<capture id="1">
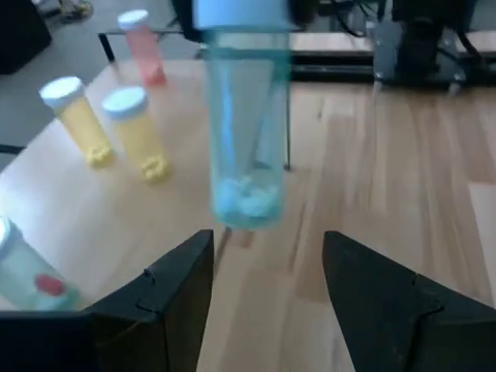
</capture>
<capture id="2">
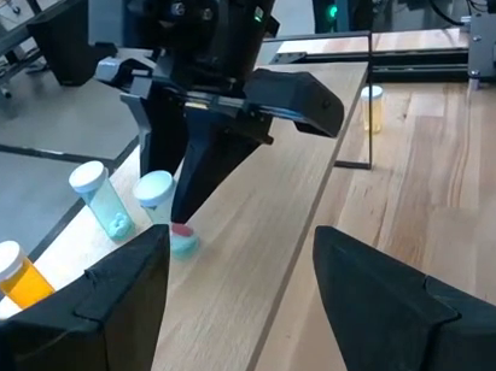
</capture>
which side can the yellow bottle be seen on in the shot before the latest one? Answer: left
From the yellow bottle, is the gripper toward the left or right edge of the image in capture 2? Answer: right
